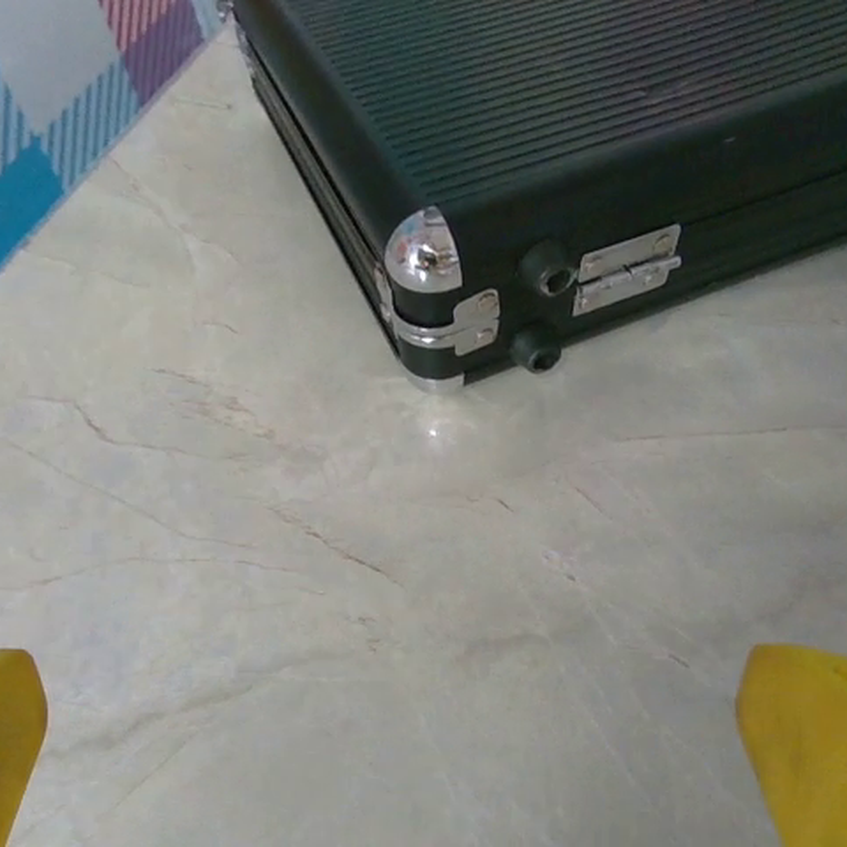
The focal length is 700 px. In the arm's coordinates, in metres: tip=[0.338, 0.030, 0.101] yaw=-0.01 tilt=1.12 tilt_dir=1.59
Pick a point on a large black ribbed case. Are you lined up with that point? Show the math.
Large black ribbed case: at (532, 172)
Going straight down, the gripper lands at: (416, 801)
Gap right in the picture ≈ 0.040 m
Gap up in the picture ≈ 0.135 m
Picture right, in the arm's axes = (cos(yaw), sin(yaw)) = (cos(-0.01), sin(-0.01)) = (1.000, -0.010)
Picture up, in the arm's axes = (-sin(yaw), cos(yaw)) = (0.010, 1.000)
Move = gap right · picture right + gap up · picture up = 0.040 · (1.000, -0.010) + 0.135 · (0.010, 1.000) = (0.041, 0.135) m
Goal = tip + move = (0.338, 0.030) + (0.041, 0.135) = (0.379, 0.165) m
Distance to move = √(0.041² + 0.135²) = 0.141 m
Lined up (within 0.02 m)? 0.141 ≥ 0.02, so no
